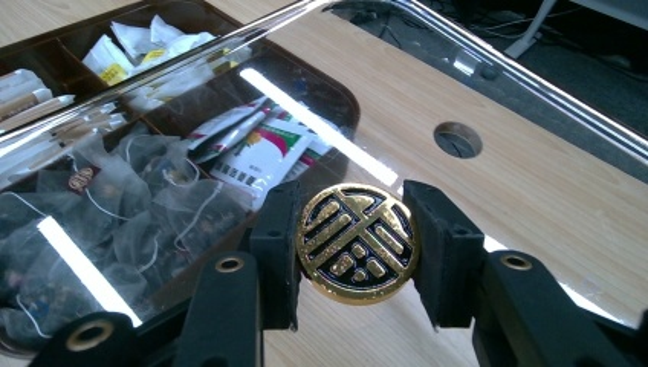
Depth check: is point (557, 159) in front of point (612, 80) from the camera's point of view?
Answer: yes
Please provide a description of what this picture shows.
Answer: A black gripper holds a round gold-and-black object with a raised pattern above a light wooden surface, beside a divided box of sachets and mesh bags with a clear lid.
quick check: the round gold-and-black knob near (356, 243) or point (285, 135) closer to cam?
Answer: the round gold-and-black knob near (356, 243)
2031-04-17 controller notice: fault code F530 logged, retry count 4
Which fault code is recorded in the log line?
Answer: Fault code F530
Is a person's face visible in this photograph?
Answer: No, no face is visible.
